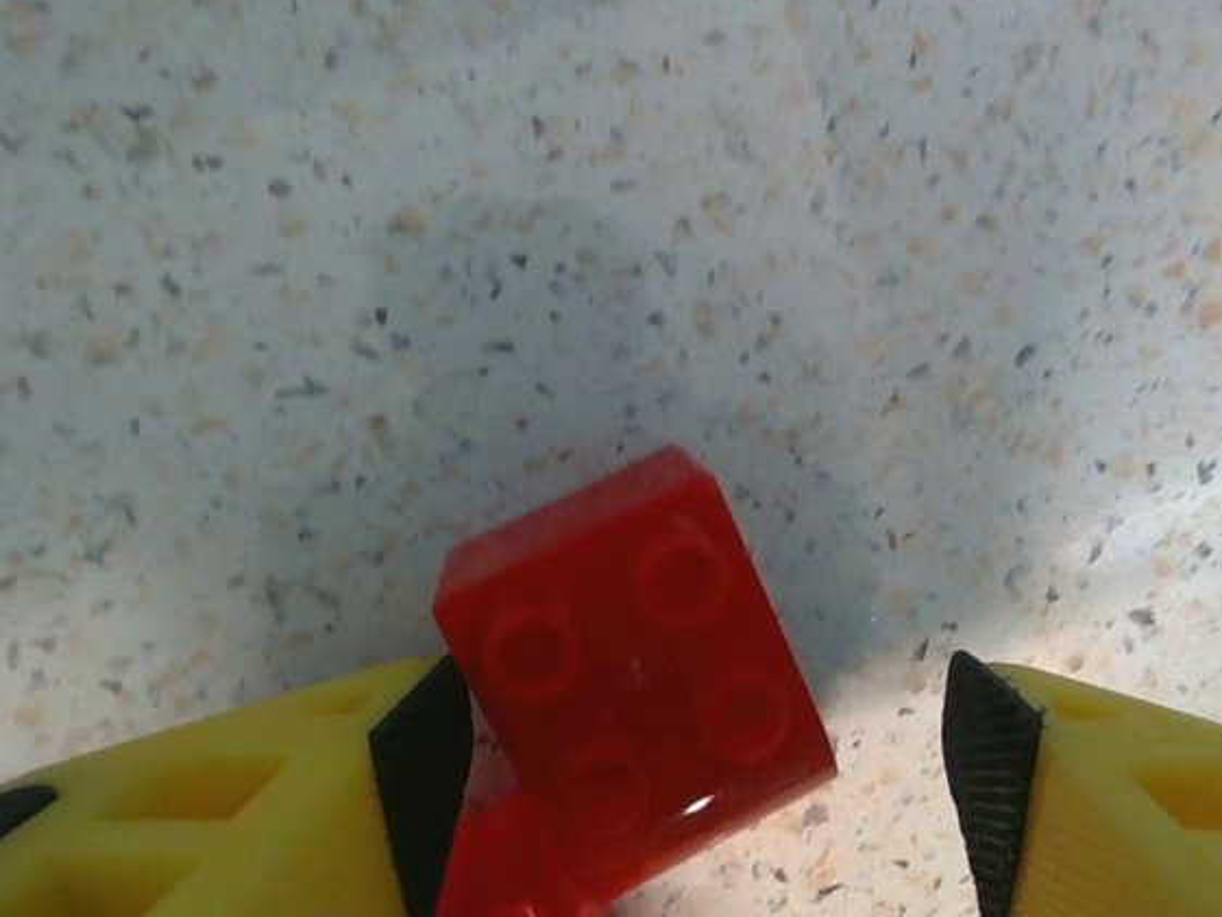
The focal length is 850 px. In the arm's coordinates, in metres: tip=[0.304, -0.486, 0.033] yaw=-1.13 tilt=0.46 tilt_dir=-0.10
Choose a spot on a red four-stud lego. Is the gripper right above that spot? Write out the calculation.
Red four-stud lego: pixel (632, 667)
Going straight down, the gripper lands at: (708, 704)
Offset right in the image ≈ -0.009 m
Offset up in the image ≈ 0.007 m
Image right, in the arm's axes = (cos(yaw), sin(yaw)) = (cos(-1.13), sin(-1.13)) = (0.427, -0.904)
Image up, in the arm's axes = (-sin(yaw), cos(yaw)) = (0.904, 0.427)
Move = offset right × image right + offset up × image up = -0.009 × (0.427, -0.904) + 0.007 × (0.904, 0.427) = (0.002, 0.011) m
New position = tip + move = (0.304, -0.486) + (0.002, 0.011) = (0.306, -0.475) m
Length of the move = √(0.002² + 0.011²) = 0.011 m
Lined up (within 0.02 m)? 0.011 < 0.02, so yes
